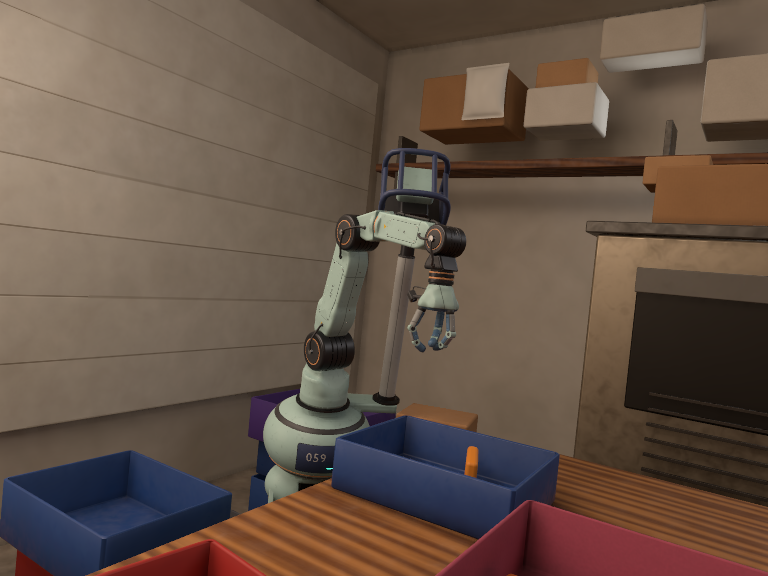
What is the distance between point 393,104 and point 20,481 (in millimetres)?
3478

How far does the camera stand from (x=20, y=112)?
2.25 m

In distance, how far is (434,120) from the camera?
133.86 inches

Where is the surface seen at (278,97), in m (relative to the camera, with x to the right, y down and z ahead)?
(-0.633, -1.143, 3.409)

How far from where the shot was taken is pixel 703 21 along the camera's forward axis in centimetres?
279.2

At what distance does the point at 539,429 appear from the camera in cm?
364.6

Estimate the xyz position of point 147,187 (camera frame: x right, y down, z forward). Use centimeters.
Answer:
(-114.3, -48.6, 274.7)

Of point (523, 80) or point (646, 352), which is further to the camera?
point (523, 80)

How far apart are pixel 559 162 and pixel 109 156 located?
7.315 feet

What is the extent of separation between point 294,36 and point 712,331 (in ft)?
9.19

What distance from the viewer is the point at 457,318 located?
3988mm

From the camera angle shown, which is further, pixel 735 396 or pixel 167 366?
pixel 167 366

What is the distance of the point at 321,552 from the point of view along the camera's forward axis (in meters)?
1.03

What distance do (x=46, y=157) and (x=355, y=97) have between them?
7.262 ft

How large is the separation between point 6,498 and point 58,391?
2.771 feet

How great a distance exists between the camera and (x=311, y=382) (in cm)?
167.5

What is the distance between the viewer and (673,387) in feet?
7.21

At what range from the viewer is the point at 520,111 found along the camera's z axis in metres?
3.35

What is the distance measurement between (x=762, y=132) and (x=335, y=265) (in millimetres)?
2289

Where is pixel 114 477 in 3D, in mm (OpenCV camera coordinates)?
(-964, 678, 2032)

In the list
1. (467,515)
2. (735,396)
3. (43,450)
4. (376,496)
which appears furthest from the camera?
(43,450)

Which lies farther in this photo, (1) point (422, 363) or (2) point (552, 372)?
(1) point (422, 363)

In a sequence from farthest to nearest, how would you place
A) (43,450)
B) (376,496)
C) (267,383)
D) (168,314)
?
(267,383) → (168,314) → (43,450) → (376,496)
